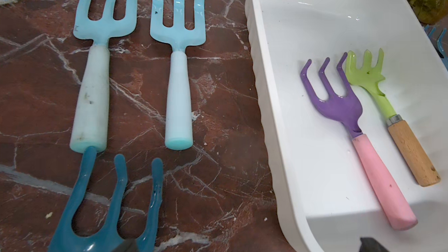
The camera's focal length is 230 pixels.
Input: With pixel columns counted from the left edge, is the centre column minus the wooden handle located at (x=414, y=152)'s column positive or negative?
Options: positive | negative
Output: negative
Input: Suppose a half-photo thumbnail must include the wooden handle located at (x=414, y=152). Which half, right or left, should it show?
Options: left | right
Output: right
